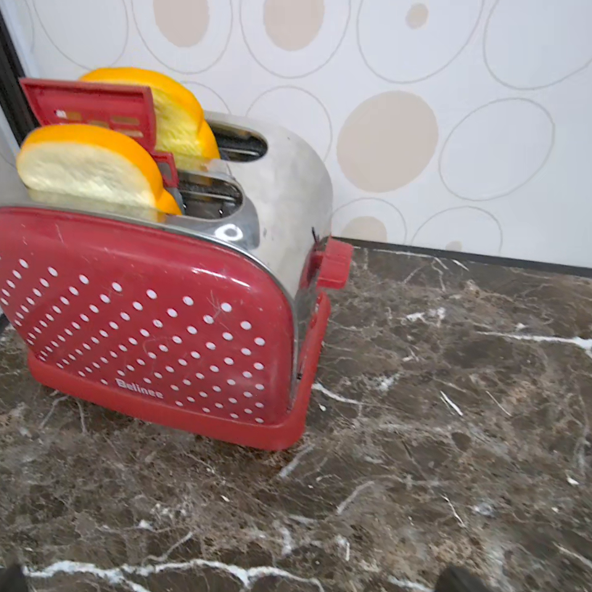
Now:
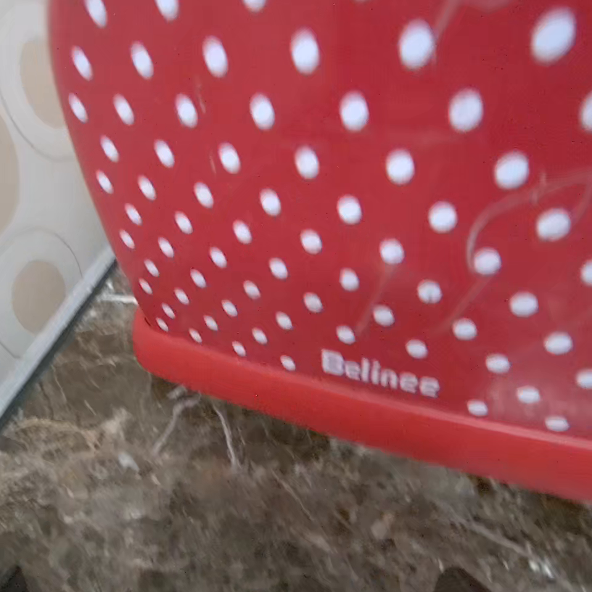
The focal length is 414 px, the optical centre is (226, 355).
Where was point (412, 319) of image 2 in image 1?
[143, 368]
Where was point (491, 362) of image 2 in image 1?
[172, 387]
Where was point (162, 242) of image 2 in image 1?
[35, 327]
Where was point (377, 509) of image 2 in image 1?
[149, 449]
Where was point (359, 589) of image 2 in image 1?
[133, 485]
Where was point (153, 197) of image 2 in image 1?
[28, 312]
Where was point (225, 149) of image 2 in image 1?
[55, 305]
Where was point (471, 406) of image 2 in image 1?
[176, 402]
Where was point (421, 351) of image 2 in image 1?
[149, 381]
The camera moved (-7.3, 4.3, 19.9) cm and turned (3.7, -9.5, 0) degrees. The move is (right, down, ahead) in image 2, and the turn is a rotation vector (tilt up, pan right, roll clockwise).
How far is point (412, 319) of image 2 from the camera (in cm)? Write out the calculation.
In image 1: (143, 368)
Lens distortion: small
With the camera's turn undone = (143, 368) rotated by (-3.7, 9.5, 0) degrees = (213, 394)
Parallax in x = 213 - 412 = -199 px
Pixels from centre = 213 - 226 = -13 px
Depth = (focal length * move right - pixels from centre * move ahead) / parallax = (414 * (-7.3) - (-13) * 19.9) / (-199) = (-3022.2 - (-258.7)) / (-199) = -2763.5 / (-199) = 13.9 cm
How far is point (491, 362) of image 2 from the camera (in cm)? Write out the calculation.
In image 1: (172, 387)
Lens distortion: small
With the camera's turn undone = (172, 387) rotated by (-3.7, 9.5, 0) degrees = (241, 414)
Parallax in x = 241 - 491 = -250 px
Pixels from centre = 241 - 226 = 15 px
Depth = (focal length * move right - pixels from centre * move ahead) / parallax = (414 * (-7.3) - 15 * 19.9) / (-250) = (-3022.2 - 298.5) / (-250) = -3320.7 / (-250) = 13.3 cm
